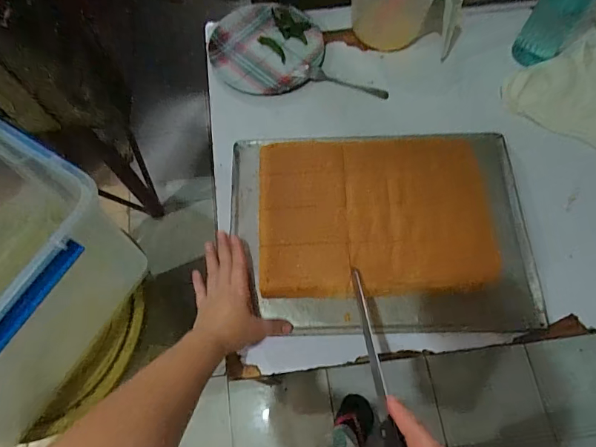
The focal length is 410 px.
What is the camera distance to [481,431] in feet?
4.098

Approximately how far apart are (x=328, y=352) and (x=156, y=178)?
3.484 ft

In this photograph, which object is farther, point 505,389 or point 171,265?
point 171,265

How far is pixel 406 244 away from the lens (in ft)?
1.841

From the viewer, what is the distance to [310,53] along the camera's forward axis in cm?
78.1

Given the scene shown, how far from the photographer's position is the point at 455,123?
0.731 m

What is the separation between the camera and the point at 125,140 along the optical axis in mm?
1328

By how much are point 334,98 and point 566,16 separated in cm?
40.2

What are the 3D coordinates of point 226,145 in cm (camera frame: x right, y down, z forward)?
(-12.2, -13.3, 71.0)

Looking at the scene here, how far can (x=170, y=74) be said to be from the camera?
1.372m

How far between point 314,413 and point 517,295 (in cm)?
79.1

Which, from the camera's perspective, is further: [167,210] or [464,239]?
[167,210]

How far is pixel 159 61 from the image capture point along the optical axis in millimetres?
1341

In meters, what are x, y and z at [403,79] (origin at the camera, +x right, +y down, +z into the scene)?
(0.191, -0.260, 0.763)

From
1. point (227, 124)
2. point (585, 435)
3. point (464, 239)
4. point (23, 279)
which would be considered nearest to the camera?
point (23, 279)

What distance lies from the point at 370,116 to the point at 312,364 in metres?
0.433

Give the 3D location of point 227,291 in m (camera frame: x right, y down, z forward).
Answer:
(-0.096, 0.093, 0.561)

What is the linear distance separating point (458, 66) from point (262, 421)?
3.406ft

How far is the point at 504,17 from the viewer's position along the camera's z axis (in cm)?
74.1

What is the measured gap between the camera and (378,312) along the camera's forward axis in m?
0.590

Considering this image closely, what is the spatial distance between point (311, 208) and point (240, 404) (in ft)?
2.782

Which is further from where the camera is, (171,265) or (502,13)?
(171,265)

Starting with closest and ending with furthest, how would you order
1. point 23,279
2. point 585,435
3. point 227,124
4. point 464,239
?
1. point 23,279
2. point 464,239
3. point 227,124
4. point 585,435
